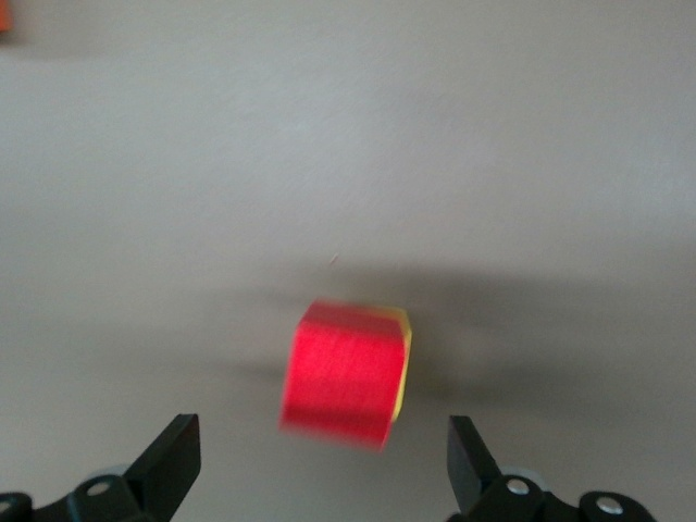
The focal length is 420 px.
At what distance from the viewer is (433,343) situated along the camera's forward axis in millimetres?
285

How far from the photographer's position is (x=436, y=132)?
0.263 m

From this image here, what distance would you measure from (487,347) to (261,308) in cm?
15.5

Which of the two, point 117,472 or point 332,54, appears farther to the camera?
point 117,472

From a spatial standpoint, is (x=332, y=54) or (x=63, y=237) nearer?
(x=332, y=54)

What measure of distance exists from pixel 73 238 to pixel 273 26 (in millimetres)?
190

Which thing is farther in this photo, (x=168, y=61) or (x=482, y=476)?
(x=168, y=61)

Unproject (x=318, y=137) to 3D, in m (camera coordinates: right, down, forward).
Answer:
(-0.021, -0.081, 0.266)

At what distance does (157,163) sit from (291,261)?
10.7cm

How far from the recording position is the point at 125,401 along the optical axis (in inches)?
11.70

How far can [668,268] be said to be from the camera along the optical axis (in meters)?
0.273

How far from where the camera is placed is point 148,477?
11.3cm

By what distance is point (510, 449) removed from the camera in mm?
296

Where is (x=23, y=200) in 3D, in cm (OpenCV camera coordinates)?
(-21.7, -4.3, 27.7)

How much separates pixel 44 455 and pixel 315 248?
252 millimetres

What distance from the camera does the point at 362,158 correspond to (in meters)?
0.267

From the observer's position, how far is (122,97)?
0.265 meters
